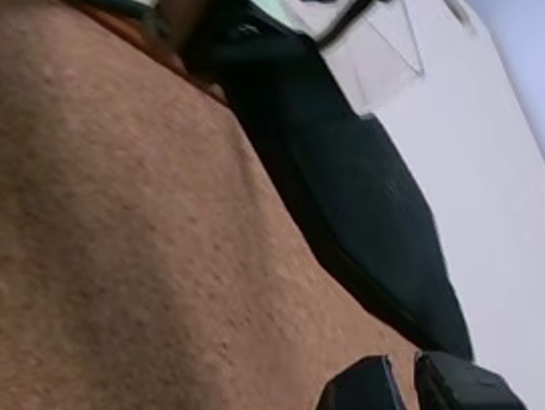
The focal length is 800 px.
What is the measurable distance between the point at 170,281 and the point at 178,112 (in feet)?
0.25

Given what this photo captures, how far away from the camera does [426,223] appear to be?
157 millimetres

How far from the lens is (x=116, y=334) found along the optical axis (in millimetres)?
188

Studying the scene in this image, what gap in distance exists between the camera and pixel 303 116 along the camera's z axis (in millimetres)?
151

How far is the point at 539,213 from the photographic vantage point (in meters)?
0.63

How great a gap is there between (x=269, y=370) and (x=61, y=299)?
0.07 m

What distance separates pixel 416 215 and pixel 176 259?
87 mm

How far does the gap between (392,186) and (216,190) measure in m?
0.11

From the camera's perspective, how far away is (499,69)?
83.3cm

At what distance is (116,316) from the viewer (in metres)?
0.19

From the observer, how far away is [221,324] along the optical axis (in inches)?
8.75

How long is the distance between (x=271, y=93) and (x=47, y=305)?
0.07 meters

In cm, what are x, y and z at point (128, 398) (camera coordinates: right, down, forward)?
(-3.3, 4.4, 17.9)

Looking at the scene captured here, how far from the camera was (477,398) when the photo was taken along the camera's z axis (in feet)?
0.25

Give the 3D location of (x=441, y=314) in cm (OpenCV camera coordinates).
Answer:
(3.1, 2.0, 14.4)

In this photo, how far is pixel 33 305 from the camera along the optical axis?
17.4cm

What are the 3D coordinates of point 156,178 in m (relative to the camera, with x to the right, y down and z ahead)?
(-0.033, -0.007, 0.238)
